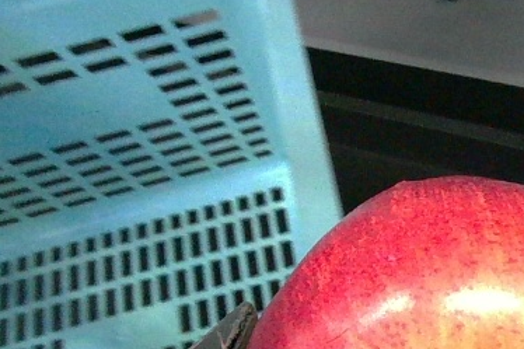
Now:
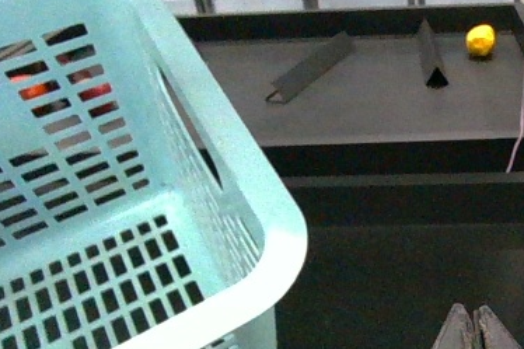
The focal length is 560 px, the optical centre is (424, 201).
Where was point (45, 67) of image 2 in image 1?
[174, 49]
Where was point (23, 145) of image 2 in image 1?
[150, 114]
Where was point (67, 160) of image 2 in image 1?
[193, 129]
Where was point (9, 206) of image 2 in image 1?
[137, 162]
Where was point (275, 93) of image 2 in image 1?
out of view
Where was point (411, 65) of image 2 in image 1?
out of view
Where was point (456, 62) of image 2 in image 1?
out of view
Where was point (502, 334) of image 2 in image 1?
on the gripper
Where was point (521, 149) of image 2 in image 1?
out of view
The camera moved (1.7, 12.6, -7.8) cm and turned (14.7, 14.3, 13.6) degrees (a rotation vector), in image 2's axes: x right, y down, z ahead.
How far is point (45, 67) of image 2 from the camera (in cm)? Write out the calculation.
In image 1: (174, 49)
Lens distortion: too large to triangulate
Depth by eye ≈ 37.4 cm
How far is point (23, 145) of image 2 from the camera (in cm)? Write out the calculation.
In image 1: (150, 114)
Lens distortion: too large to triangulate
Depth by eye ≈ 38.1 cm
